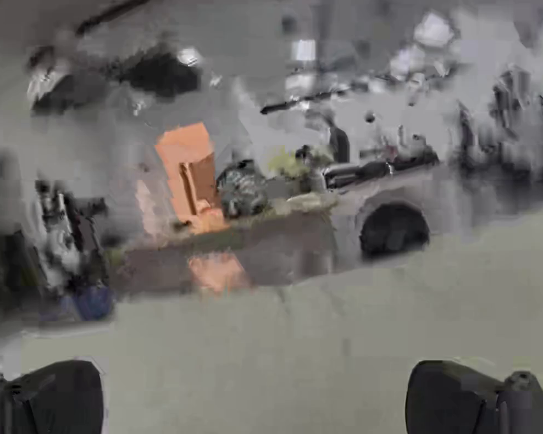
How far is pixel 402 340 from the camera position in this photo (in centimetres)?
50.5

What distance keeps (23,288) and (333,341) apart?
190.55 inches

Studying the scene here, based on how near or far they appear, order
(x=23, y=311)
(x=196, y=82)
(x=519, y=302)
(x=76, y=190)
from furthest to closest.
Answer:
1. (x=196, y=82)
2. (x=76, y=190)
3. (x=23, y=311)
4. (x=519, y=302)

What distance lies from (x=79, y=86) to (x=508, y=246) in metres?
6.291

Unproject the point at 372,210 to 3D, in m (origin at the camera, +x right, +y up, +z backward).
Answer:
(0.468, 0.032, -1.409)

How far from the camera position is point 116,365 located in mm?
552

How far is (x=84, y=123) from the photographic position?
18.043 ft

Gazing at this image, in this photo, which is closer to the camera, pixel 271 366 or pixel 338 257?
pixel 271 366

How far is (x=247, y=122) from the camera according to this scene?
20.734 feet

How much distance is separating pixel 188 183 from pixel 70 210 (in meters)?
3.399

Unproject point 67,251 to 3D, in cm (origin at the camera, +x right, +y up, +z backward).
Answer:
(-244.5, -42.0, -323.4)

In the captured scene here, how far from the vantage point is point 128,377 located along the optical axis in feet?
1.658

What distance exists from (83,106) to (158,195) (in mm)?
2584

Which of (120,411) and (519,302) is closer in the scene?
(120,411)

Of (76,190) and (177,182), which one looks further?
(177,182)

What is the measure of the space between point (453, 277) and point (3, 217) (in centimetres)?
586.2

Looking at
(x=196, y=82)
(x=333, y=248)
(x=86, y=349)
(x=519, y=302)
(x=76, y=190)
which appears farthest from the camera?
(x=196, y=82)

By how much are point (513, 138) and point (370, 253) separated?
147.28 inches

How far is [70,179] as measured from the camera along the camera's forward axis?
15.987 ft

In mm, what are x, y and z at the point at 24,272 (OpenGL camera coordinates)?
(-3589, -820, -3581)

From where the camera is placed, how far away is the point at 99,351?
24.20 inches

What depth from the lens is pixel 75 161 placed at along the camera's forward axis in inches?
199.83

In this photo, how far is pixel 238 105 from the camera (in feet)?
20.352
